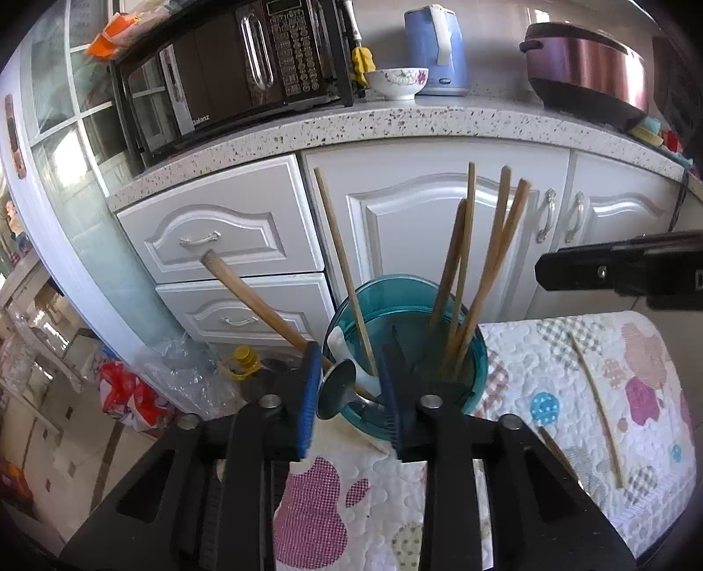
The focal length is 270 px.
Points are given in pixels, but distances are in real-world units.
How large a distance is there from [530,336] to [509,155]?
0.858ft

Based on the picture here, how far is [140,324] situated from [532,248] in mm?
912

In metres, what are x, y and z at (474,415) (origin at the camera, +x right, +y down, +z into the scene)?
(0.136, 0.138, 0.246)

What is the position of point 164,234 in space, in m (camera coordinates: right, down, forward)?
(-0.376, -0.109, 0.458)

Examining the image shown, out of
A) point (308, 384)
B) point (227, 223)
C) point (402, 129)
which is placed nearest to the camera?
point (308, 384)

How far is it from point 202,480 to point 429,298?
197 mm

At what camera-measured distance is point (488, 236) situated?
0.418 metres

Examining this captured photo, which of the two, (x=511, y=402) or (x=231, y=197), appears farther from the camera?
(x=231, y=197)

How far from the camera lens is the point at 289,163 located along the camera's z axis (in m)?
0.353

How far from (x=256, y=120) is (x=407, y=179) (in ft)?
1.073

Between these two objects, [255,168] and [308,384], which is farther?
[255,168]

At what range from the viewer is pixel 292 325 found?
57.8 cm

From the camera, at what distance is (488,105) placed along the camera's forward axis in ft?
1.053

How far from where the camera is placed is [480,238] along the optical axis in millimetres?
424

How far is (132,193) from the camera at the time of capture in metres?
0.395

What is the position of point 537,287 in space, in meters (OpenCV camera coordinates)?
(0.411, 0.000, 0.483)

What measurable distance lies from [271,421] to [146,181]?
0.531m

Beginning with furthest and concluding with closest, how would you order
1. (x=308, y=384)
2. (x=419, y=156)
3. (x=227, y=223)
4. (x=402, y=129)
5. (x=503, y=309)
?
(x=503, y=309)
(x=227, y=223)
(x=419, y=156)
(x=402, y=129)
(x=308, y=384)

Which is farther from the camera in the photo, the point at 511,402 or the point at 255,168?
the point at 255,168

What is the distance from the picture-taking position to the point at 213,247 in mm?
472

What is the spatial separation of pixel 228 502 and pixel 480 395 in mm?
167

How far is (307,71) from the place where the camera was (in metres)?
0.337

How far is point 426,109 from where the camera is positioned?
28.2 centimetres
